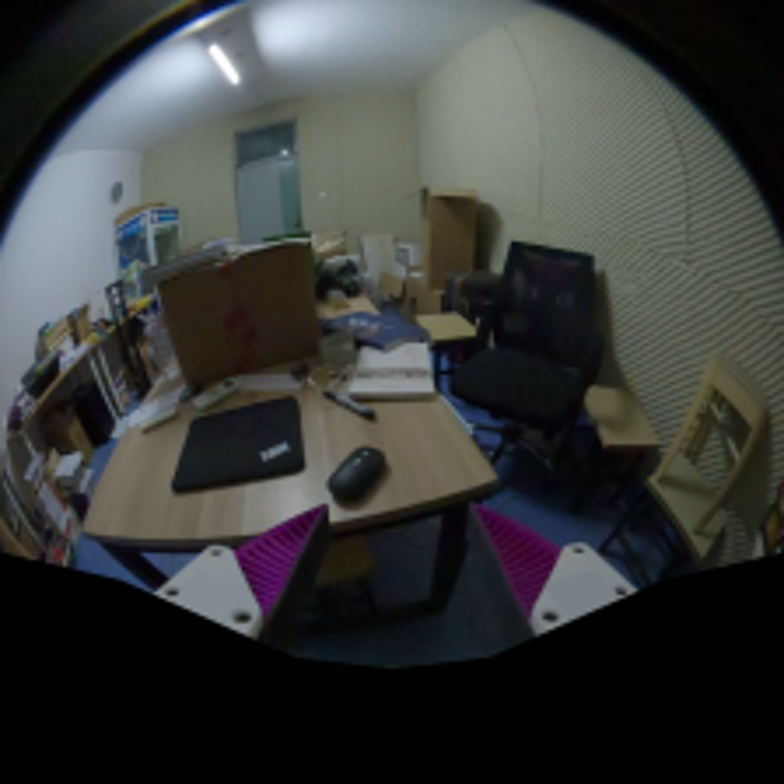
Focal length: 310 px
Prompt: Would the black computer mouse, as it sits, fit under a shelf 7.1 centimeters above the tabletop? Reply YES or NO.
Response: YES

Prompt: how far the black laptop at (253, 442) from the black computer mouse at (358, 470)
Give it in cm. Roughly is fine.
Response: 23

